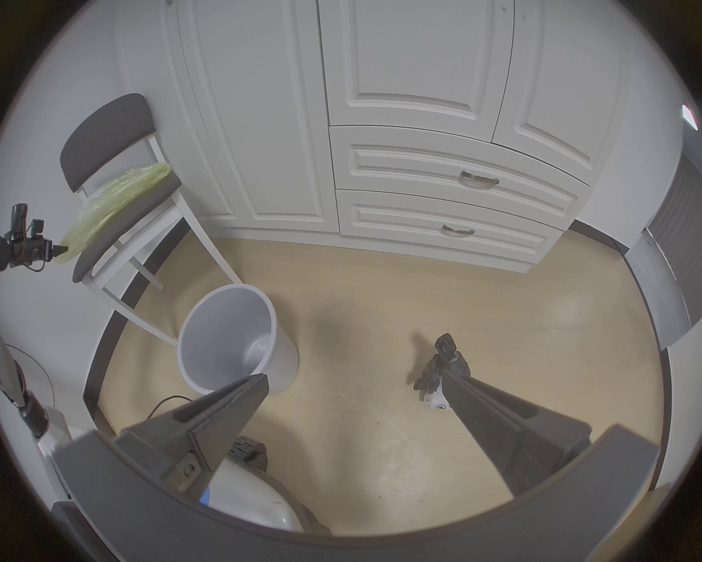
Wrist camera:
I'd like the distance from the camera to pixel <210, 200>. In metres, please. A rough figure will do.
0.64 m.
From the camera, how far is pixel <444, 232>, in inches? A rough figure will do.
23 in.
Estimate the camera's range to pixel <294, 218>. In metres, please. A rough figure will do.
0.67 m.
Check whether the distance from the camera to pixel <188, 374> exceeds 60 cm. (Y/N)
N.
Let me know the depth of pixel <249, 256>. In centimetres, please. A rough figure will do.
76 cm.
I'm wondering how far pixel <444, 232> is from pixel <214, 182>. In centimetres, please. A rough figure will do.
85 cm.
